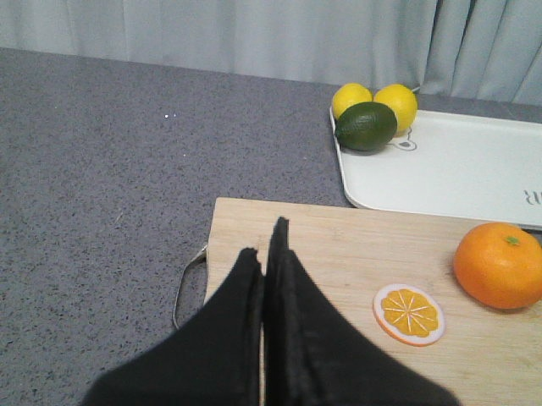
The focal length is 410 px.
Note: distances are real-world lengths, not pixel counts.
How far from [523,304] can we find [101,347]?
335 millimetres

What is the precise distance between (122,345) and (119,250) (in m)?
0.098

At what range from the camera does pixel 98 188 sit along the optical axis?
1.479 ft

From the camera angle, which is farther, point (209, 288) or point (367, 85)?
point (367, 85)

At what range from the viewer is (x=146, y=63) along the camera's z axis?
28.87 inches

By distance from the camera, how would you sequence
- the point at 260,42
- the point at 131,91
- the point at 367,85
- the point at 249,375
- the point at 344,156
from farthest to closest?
the point at 367,85, the point at 260,42, the point at 131,91, the point at 344,156, the point at 249,375

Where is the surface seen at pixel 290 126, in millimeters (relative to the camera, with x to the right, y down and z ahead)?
(28, -85, 612)

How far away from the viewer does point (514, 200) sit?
0.512 metres

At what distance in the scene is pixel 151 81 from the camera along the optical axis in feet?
2.224

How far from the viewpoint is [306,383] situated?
63 mm

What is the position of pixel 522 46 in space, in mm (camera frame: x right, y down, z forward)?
(431, -237, 718)

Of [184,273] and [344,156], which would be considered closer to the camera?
[184,273]

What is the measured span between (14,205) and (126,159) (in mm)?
127

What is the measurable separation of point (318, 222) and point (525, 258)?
18.0 centimetres

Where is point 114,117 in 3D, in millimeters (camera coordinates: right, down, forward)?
(-215, -91, 573)

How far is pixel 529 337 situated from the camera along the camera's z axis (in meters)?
0.342

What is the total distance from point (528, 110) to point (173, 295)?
0.728 meters

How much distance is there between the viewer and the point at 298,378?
0.067m

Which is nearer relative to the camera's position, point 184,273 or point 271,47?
point 184,273

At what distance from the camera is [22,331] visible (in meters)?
0.312

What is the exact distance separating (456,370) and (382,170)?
277mm

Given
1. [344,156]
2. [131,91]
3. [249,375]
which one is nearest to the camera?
[249,375]

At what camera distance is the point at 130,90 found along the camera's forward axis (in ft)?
2.117
